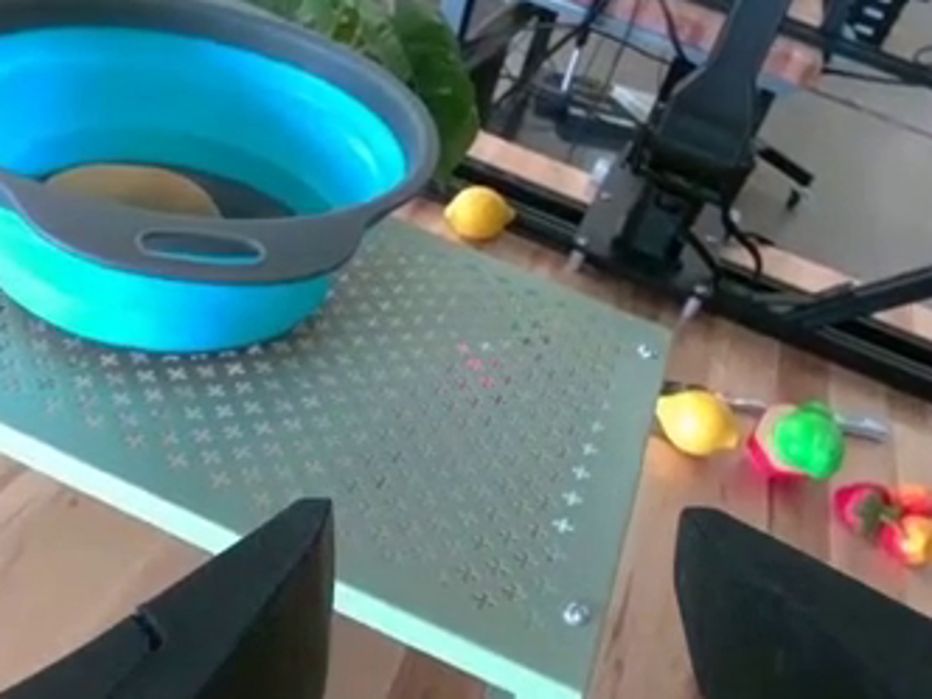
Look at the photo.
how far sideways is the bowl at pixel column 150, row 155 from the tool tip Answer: 136 mm left.
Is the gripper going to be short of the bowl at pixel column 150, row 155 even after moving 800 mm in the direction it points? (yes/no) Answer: No.
